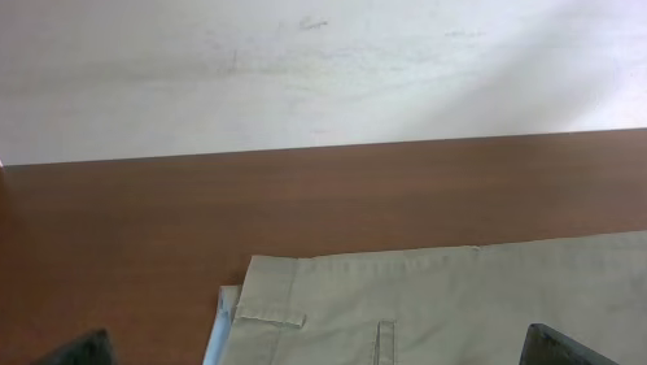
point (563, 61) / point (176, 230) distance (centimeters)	54.0
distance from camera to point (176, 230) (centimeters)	46.7
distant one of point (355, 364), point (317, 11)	point (317, 11)
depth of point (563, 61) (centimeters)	56.8
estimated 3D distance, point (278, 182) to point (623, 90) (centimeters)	49.0
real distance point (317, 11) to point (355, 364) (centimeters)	43.8
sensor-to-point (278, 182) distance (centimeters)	54.9
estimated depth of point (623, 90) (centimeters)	58.1
